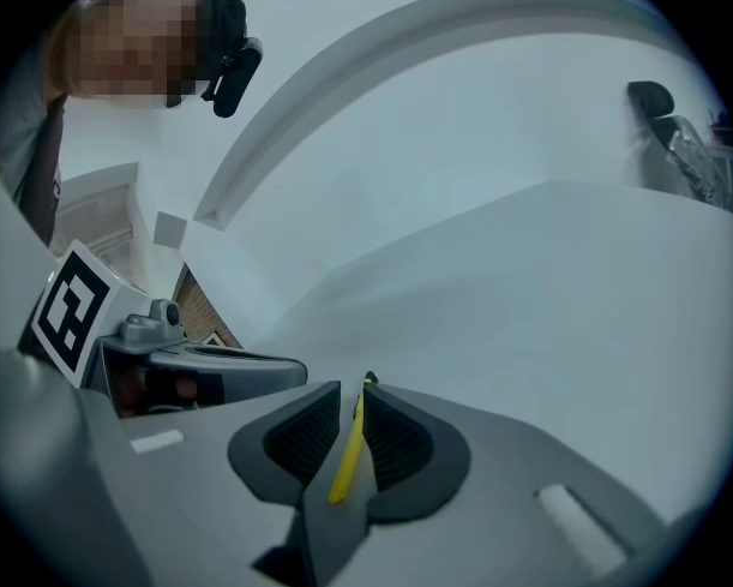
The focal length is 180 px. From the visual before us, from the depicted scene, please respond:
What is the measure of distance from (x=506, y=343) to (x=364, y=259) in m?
0.621

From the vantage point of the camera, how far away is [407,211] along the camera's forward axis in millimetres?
664

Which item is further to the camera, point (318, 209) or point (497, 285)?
point (318, 209)

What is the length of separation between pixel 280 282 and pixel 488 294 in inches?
43.89

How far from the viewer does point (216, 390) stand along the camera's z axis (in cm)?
8.1

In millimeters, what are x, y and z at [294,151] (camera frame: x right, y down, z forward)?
(-317, -640, 658)

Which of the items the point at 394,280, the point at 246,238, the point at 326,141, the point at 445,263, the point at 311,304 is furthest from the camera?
the point at 246,238

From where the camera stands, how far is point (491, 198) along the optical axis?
1.784 feet

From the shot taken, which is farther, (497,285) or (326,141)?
(326,141)

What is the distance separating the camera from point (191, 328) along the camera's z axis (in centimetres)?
218.8

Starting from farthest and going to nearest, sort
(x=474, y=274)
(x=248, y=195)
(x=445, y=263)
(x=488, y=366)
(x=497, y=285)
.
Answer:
(x=248, y=195) > (x=445, y=263) > (x=474, y=274) > (x=497, y=285) > (x=488, y=366)

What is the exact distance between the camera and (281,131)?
2.030ft

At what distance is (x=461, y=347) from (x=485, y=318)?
0.131 feet

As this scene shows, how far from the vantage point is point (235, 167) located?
706mm

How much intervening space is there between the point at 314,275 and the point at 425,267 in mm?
727

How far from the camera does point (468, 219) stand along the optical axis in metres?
0.487

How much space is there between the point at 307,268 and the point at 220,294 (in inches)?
28.74

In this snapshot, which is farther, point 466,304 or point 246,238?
point 246,238

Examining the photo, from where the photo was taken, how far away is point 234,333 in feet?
4.117

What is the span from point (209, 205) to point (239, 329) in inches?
35.62

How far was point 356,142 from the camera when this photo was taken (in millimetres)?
586

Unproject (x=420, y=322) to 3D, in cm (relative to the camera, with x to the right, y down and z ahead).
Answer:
(6.3, 3.4, 20.7)

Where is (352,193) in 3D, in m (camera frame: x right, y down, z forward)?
(-0.057, -0.413, 0.693)
